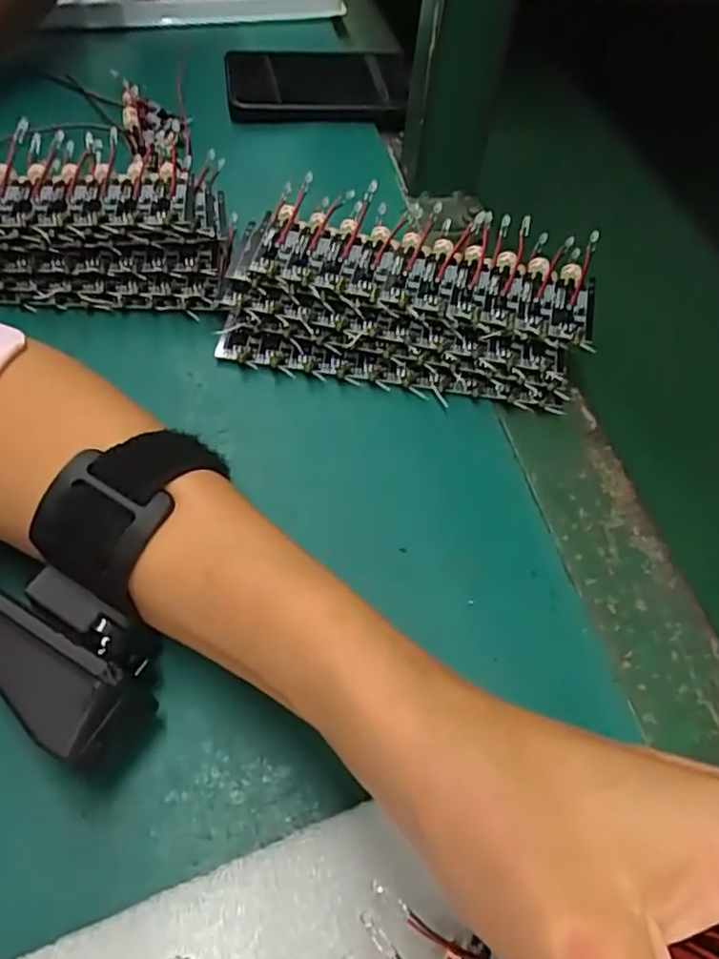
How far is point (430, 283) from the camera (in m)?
0.30
